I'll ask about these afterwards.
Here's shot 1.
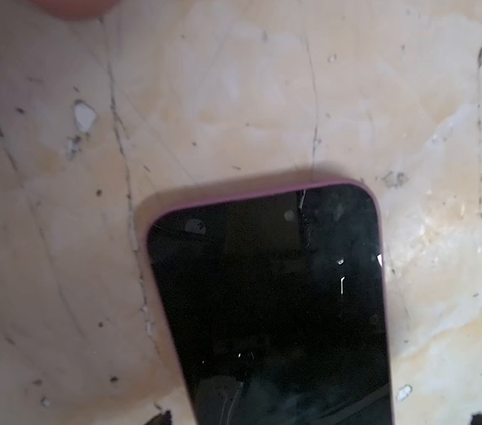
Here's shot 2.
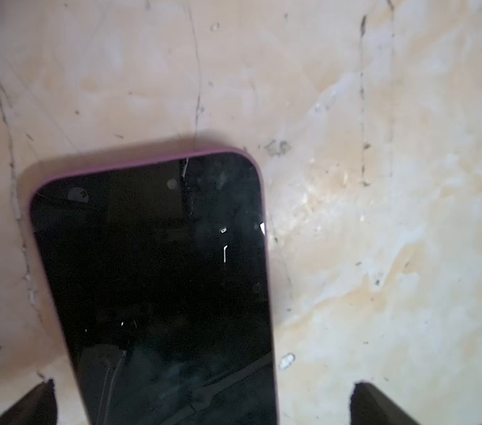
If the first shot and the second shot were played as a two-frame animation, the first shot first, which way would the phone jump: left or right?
left
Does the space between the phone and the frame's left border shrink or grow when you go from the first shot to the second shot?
shrink
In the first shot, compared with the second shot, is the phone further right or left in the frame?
right
